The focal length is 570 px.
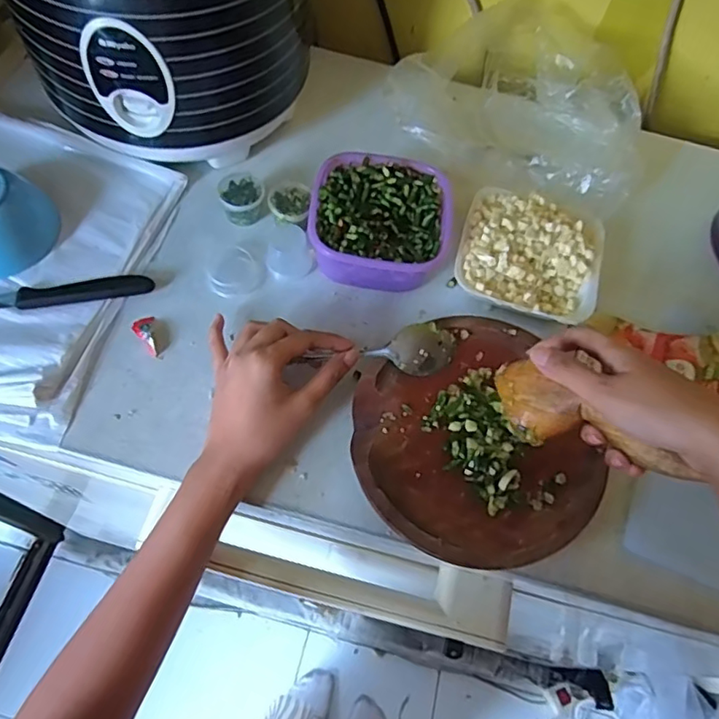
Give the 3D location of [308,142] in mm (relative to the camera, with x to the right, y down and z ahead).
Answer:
(-51, -216, 572)

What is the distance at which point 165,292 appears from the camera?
1.628 feet

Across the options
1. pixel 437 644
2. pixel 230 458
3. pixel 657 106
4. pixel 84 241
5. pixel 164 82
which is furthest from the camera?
pixel 437 644

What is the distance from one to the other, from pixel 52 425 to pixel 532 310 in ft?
1.291

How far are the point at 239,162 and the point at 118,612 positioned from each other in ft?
1.332

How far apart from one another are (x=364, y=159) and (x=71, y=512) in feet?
3.867

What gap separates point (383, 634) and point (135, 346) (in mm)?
934

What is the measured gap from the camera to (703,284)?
0.547 metres

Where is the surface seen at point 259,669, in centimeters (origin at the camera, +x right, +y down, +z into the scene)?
(-21.9, 68.2, 125.9)

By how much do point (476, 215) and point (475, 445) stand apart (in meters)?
0.207

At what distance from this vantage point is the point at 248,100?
50.2 cm

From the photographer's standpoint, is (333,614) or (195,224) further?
(333,614)

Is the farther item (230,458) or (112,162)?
(112,162)

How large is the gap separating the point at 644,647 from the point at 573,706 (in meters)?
0.205

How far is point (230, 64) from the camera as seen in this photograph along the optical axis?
46.8 centimetres

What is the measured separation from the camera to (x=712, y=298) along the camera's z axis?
1.755 feet

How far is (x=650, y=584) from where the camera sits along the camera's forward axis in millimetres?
427

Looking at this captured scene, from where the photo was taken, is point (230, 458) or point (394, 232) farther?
point (394, 232)

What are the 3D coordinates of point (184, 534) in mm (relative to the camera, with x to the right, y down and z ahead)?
(-117, 117, 381)

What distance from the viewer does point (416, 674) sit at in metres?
1.281

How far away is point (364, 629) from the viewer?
1.175 metres

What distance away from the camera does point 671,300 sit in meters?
0.548

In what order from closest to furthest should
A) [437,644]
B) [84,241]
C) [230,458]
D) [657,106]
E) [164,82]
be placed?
1. [230,458]
2. [164,82]
3. [84,241]
4. [657,106]
5. [437,644]
